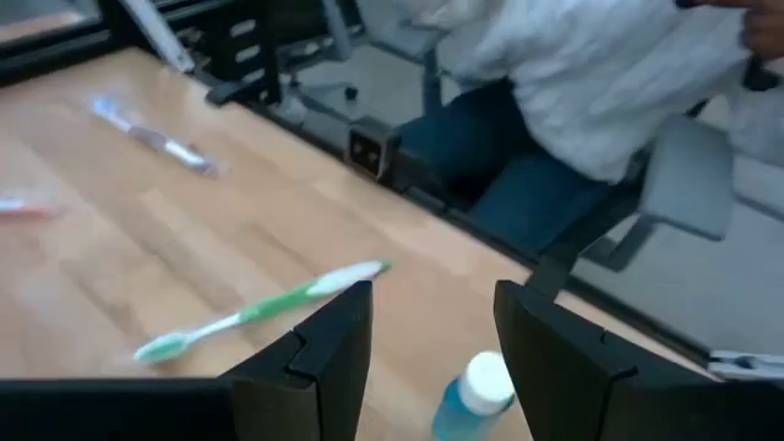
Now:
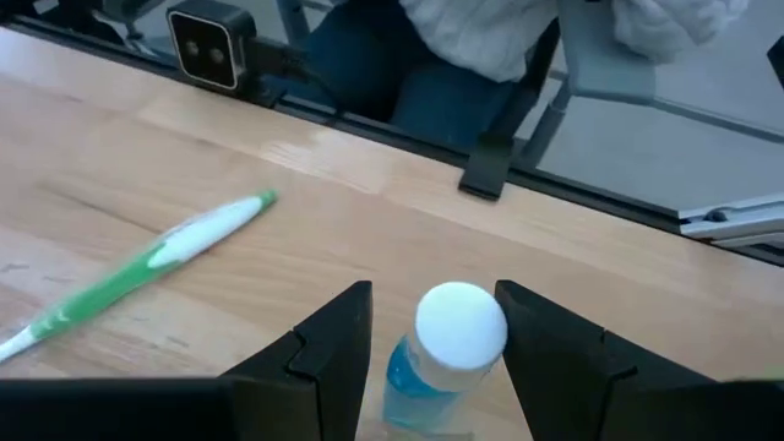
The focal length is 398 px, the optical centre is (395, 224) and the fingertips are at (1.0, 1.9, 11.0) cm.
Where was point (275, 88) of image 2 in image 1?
[405, 181]
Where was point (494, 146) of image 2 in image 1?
[558, 260]
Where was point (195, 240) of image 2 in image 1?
[335, 284]
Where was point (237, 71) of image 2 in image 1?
[382, 166]
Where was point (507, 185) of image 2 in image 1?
[563, 291]
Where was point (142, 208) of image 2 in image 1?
[307, 255]
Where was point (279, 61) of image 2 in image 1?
[412, 169]
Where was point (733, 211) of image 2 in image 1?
[759, 362]
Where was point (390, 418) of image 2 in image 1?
[436, 434]
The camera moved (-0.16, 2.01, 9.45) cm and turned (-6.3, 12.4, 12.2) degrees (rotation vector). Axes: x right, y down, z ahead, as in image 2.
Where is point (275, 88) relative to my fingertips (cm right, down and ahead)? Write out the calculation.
Same point in image 1: (405, 181)
Lens distortion: small
With the camera's turn undone = (405, 181) rotated by (6.3, -12.4, -12.2) degrees = (303, 143)
Shift in y = 143 - 88 = 55 px
Pixels from centre = 143 - 224 = -81 px
Depth = (focal length × move down - pixels from centre × move ahead) / shift = (398 × 2.01 - (-81) × 9.45) / 55 = (799.98 - (-765.45)) / 55 = 1565.43 / 55 = 28.5 cm
Right of the camera = (x - centre x) × depth / focal length = (275 - 395) × 28.5 / 398 = -8.6 cm
Down from the camera = (y - centre y) × depth / focal length = (88 - 224) × 28.5 / 398 = -9.7 cm
Offset = (right, down, depth) - fingertips = (-8.6, -9.7, 28.5) - (1.0, 1.9, 11.0) = (-9.6, -11.6, 17.5) cm
Between the fingers? no
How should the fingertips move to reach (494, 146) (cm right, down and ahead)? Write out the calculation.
Same point in image 1: (558, 260)
Lens distortion: small
With the camera's turn undone = (558, 260) rotated by (6.3, -12.4, -12.2) degrees = (464, 191)
Shift in y = 191 - 146 = 45 px
Pixels from centre = 191 - 224 = -33 px
Depth = (focal length × move down - pixels from centre × move ahead) / shift = (398 × 2.01 - (-33) × 9.45) / 45 = (799.98 - (-311.85)) / 45 = 1111.83 / 45 = 24.7 cm
Right of the camera = (x - centre x) × depth / focal length = (494 - 395) × 24.7 / 398 = 6.1 cm
Down from the camera = (y - centre y) × depth / focal length = (146 - 224) × 24.7 / 398 = -4.8 cm
Offset = (right, down, depth) - fingertips = (6.1, -4.8, 24.7) - (1.0, 1.9, 11.0) = (5.1, -6.7, 13.7) cm
Between the fingers? no
